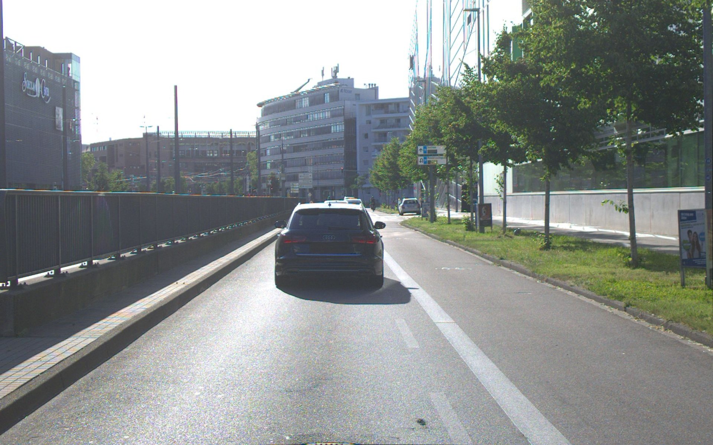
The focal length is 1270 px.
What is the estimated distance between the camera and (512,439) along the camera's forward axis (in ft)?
26.5

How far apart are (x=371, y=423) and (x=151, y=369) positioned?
3138 mm

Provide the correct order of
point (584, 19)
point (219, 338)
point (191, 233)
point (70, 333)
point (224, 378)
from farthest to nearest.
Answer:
point (191, 233), point (584, 19), point (219, 338), point (70, 333), point (224, 378)

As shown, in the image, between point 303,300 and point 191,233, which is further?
point 191,233

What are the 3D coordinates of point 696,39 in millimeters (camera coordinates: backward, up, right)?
(-23162, 3242, 6237)

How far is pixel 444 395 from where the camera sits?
9.87 m

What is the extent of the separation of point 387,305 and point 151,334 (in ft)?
14.6

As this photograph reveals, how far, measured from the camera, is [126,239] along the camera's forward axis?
751 inches

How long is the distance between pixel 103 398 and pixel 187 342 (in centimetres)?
346

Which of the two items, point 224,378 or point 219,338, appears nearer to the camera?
point 224,378

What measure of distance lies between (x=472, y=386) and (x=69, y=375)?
3.24 metres

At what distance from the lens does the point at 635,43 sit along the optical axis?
74.2 feet

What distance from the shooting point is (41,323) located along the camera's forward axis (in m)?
13.0

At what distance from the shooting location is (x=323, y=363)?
11635 mm

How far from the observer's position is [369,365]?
11601mm

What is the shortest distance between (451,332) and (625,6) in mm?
11256

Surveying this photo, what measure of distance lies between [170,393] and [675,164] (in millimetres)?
56998

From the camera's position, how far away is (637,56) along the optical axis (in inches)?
880

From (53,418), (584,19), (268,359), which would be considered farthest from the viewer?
(584,19)

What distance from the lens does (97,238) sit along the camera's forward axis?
1693 cm

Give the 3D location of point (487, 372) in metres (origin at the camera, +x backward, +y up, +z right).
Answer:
(-11.09, -1.34, 1.16)

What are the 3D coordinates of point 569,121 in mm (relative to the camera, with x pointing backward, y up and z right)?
(-32326, 2429, 5484)

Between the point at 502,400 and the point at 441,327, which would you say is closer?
the point at 502,400
